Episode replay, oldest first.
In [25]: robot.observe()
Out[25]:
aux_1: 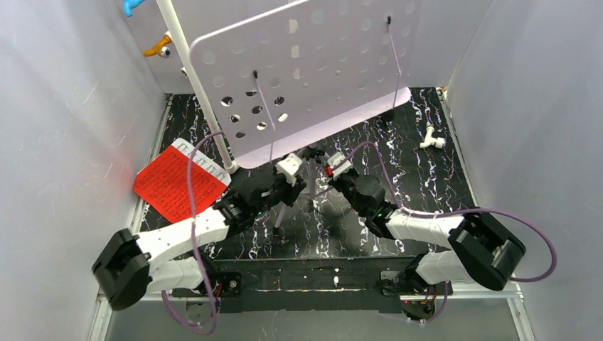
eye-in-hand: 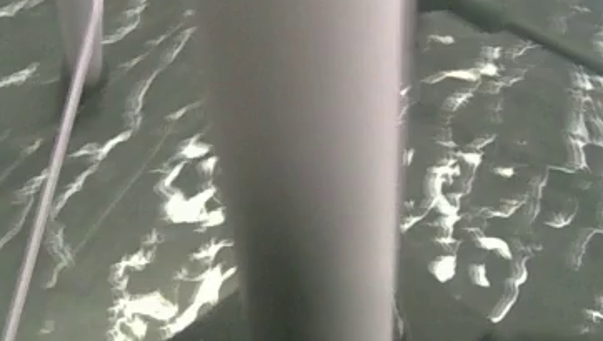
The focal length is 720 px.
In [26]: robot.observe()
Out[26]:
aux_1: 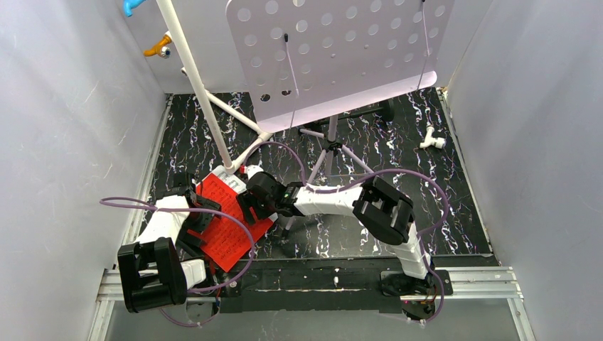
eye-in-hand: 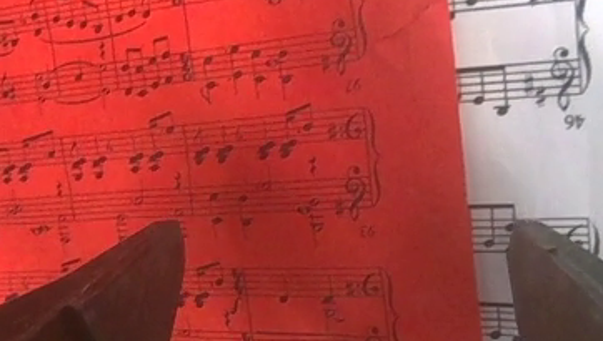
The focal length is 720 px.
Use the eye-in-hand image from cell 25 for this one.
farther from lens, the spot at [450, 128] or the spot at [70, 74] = spot at [450, 128]
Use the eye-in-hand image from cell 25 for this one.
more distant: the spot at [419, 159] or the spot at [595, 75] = spot at [595, 75]
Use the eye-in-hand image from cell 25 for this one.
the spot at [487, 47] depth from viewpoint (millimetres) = 435
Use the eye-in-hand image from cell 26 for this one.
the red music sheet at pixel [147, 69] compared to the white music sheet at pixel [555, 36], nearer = white music sheet
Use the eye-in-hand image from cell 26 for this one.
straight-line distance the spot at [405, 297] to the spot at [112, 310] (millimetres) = 77
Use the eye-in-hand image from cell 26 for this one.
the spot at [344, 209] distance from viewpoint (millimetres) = 166
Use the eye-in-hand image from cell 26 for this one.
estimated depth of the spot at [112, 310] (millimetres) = 107
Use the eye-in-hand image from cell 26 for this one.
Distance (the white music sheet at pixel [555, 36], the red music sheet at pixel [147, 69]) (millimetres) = 96
